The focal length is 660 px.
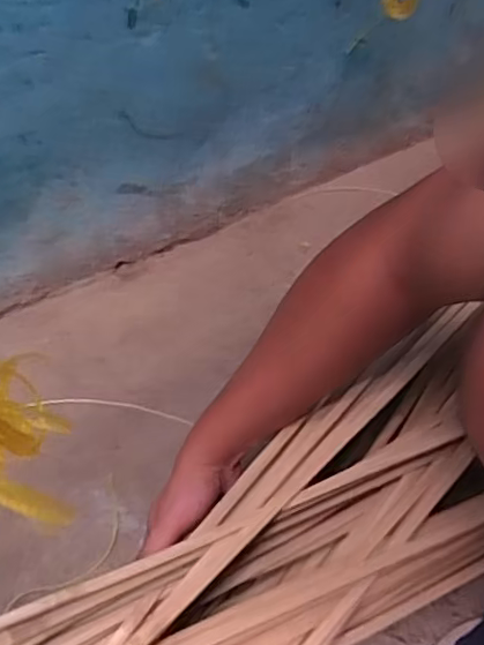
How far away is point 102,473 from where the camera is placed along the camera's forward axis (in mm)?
693

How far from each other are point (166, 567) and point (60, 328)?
40.1 cm

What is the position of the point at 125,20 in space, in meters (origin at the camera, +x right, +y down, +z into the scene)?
(-0.106, -0.277, 0.607)

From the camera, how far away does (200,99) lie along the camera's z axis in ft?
2.407

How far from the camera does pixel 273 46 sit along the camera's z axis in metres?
0.739

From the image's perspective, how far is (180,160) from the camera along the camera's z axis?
0.780 m

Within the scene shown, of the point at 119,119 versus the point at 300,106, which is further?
the point at 300,106

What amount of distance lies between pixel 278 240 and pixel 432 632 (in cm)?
51.0

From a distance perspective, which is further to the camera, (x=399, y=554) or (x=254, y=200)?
(x=254, y=200)

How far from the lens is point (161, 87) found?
2.271 feet

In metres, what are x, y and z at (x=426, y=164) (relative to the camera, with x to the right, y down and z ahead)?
(0.292, -0.250, 1.033)

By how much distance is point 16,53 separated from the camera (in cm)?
57.8

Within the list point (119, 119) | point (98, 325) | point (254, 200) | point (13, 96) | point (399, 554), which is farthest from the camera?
point (254, 200)

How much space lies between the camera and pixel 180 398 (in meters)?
0.752

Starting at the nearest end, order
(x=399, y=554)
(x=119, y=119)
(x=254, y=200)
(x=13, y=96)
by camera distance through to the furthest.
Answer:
(x=399, y=554) → (x=13, y=96) → (x=119, y=119) → (x=254, y=200)

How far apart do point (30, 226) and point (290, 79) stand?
0.350 metres

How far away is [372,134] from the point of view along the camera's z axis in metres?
0.976

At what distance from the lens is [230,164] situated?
83.8cm

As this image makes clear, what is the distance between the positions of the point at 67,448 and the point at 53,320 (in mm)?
165

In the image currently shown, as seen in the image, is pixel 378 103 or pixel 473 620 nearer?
pixel 473 620

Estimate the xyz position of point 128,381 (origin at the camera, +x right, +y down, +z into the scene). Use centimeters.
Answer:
(-12.8, 6.6, 76.1)

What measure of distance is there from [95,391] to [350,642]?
1.239 feet

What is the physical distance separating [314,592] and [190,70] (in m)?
0.522
